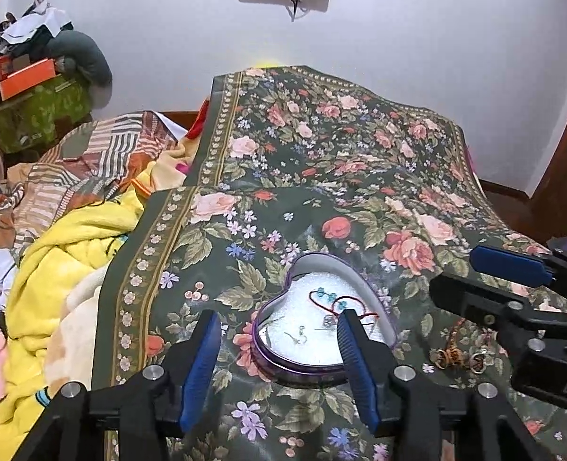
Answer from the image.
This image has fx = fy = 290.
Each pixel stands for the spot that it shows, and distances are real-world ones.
Question: Distance between pixel (451, 88) and pixel (140, 40) please
Answer: 165.9 cm

Question: Who's farther from the camera here, pixel (52, 234) or pixel (451, 88)?
Answer: pixel (451, 88)

Question: Tell me the distance from the camera to pixel (140, 40).
Answer: 109.1 cm

Question: how far away is pixel (200, 224) from the camera in this shot
Answer: 26.9 cm

Question: What's farther from the viewpoint: pixel (312, 206) or pixel (249, 286)?
Answer: pixel (312, 206)

Question: What's the distance between pixel (249, 286) and pixel (200, 224)?
Answer: 8.1 cm

